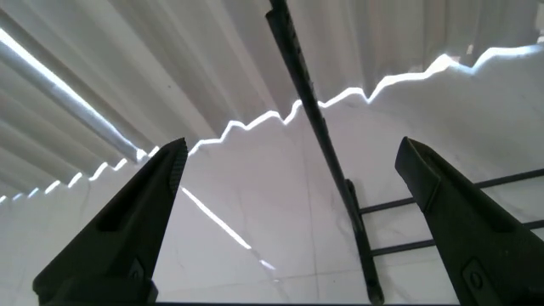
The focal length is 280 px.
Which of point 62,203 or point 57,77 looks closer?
point 57,77

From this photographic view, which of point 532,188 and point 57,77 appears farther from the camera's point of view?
point 57,77

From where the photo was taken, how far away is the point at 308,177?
1.051m

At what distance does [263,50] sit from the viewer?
98.0 cm

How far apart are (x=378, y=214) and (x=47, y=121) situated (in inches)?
55.63

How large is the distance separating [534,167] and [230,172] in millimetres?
1024

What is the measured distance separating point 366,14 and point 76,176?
1.668 meters

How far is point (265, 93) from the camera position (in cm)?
118.2

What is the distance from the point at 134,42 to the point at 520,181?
128.7cm

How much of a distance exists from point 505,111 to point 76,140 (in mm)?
1773

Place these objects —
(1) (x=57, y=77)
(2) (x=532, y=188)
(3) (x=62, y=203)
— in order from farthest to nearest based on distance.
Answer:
(3) (x=62, y=203) > (1) (x=57, y=77) > (2) (x=532, y=188)

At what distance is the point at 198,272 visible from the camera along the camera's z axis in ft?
3.299

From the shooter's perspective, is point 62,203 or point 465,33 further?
point 62,203

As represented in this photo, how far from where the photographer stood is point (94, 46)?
37.24 inches

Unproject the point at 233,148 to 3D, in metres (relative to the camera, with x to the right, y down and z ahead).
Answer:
(-0.165, -0.034, 1.277)

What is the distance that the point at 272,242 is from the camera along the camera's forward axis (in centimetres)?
94.9

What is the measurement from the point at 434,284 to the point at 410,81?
0.761 meters

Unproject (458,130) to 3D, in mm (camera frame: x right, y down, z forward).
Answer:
(651, -88, 944)

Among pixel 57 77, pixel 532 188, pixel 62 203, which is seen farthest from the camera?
pixel 62 203

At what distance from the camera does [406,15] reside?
3.087 feet

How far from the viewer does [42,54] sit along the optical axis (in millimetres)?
983

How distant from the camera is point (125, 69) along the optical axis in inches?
40.46

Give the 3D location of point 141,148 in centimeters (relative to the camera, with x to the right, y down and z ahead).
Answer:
(-65.4, -3.9, 141.8)
